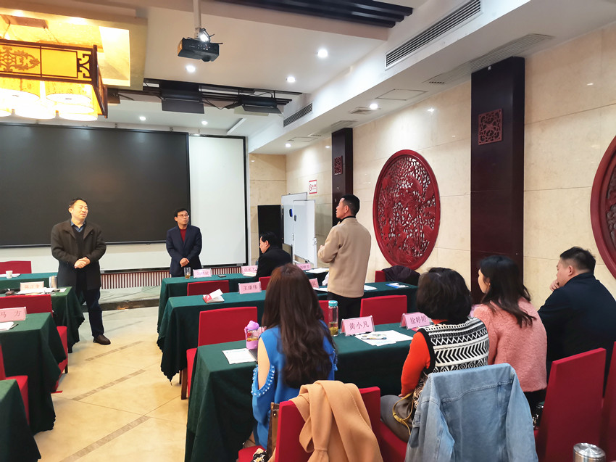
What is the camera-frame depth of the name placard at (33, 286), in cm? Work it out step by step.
Opposite edges: (20, 286), (44, 285)
Actual span parallel to the image plane ≈ 23.8 cm
Apparent span = √((44 − 20)² + (286 − 285)²) = 24 px
Focal length ≈ 460 px
Depth = focal length × actual span ÷ apparent span = 460 × 23.8 ÷ 24 = 456.2 cm
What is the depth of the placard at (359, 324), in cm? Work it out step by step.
Opposite edges: (341, 328), (373, 323)
Actual span parallel to the image plane ≈ 19.9 cm
Apparent span = √((373 − 341)² + (328 − 323)²) = 32 px
Depth = focal length × actual span ÷ apparent span = 460 × 19.9 ÷ 32 = 286.1 cm
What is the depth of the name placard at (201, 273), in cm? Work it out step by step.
Opposite edges: (192, 273), (211, 272)
Actual span parallel to the image plane ≈ 22.9 cm
Apparent span = √((211 − 192)² + (273 − 272)²) = 19 px
Depth = focal length × actual span ÷ apparent span = 460 × 22.9 ÷ 19 = 554.4 cm
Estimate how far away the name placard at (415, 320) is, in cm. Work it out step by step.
Opposite edges: (400, 324), (430, 320)
Actual span parallel to the image plane ≈ 19.9 cm
Apparent span = √((430 − 400)² + (324 − 320)²) = 30 px
Depth = focal length × actual span ÷ apparent span = 460 × 19.9 ÷ 30 = 305.1 cm
